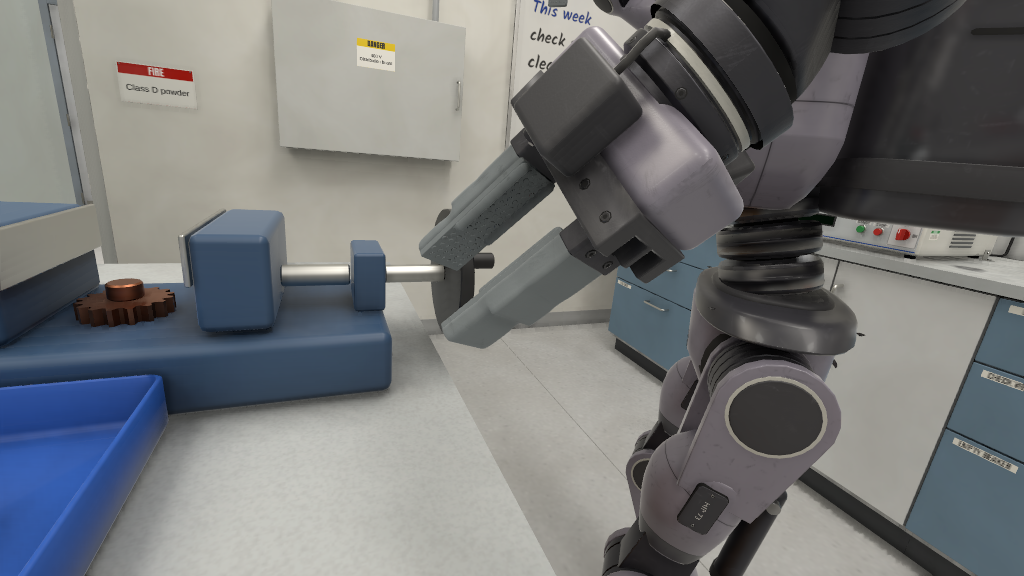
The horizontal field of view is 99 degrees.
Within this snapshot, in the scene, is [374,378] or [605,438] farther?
[605,438]

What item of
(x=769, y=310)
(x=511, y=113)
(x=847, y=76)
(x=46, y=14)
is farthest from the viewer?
(x=46, y=14)

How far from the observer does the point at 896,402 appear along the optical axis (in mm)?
1263

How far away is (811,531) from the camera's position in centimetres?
137.3

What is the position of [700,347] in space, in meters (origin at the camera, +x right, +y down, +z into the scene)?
(0.272, 0.086, 0.633)

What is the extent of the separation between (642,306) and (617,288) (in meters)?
0.231

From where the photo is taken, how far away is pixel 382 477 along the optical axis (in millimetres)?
254

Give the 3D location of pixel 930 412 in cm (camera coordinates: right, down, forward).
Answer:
(113.5, 33.8, 119.1)

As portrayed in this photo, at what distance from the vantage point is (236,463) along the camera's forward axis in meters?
0.255

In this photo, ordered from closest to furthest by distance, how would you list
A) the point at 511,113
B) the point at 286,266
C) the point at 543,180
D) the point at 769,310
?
the point at 543,180, the point at 286,266, the point at 769,310, the point at 511,113

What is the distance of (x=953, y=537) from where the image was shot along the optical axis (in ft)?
3.788

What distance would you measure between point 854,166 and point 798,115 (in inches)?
3.68

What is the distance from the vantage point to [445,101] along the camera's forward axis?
82.08 inches

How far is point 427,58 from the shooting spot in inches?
78.83

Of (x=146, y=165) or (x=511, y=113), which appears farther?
(x=511, y=113)

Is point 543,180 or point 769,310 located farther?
point 769,310

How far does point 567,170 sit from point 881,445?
1.644 m

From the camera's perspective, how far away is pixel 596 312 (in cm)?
300.9

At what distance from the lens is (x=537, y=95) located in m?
0.162

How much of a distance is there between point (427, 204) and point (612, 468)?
1.583 metres

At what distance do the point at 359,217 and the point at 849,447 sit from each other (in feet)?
7.289

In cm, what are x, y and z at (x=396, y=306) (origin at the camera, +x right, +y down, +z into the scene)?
(-14.0, 2.2, 53.3)

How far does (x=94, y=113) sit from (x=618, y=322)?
255.4 centimetres
